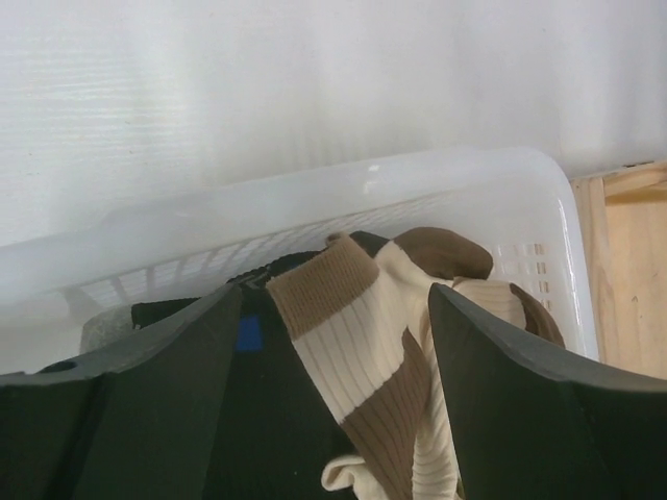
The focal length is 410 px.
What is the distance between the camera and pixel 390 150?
0.279 m

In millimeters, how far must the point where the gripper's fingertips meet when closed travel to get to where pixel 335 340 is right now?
35

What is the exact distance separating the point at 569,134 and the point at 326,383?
0.339m

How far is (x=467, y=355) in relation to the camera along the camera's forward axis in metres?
0.109

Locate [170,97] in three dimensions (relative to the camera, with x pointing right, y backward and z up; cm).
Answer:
(-8.7, -21.1, 7.9)

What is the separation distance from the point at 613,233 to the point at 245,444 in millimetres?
394

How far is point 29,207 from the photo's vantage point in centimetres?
18.3

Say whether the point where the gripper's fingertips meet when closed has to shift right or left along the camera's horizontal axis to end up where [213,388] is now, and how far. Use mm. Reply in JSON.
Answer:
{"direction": "left", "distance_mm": 36}

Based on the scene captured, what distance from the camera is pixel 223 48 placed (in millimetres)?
225

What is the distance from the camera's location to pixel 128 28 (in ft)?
0.661

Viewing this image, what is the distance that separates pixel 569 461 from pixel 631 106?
0.493m

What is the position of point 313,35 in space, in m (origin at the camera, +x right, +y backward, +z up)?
(-0.014, -0.251, 0.132)

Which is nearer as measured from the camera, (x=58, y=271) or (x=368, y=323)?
(x=58, y=271)

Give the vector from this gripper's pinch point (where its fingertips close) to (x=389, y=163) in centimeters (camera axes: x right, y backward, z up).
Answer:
(2.1, -0.1, 4.9)

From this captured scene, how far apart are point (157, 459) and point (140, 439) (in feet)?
0.035

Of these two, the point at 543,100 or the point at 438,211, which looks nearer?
the point at 438,211

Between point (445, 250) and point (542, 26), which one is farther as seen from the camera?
point (542, 26)

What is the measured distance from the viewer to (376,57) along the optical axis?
0.273 meters

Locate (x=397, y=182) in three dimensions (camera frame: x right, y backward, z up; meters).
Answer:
(0.023, -0.152, 0.025)

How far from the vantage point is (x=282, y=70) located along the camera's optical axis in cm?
24.1

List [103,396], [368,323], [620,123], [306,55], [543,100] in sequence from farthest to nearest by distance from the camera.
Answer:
1. [620,123]
2. [543,100]
3. [306,55]
4. [368,323]
5. [103,396]

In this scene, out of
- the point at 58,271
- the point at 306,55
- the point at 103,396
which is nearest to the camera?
the point at 103,396

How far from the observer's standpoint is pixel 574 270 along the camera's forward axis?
0.671 ft

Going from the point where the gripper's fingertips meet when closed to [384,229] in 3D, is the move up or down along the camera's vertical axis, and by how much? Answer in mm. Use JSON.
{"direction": "up", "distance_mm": 29}

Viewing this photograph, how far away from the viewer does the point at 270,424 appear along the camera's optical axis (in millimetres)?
177

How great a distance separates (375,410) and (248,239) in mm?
109

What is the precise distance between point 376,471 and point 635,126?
1.486ft
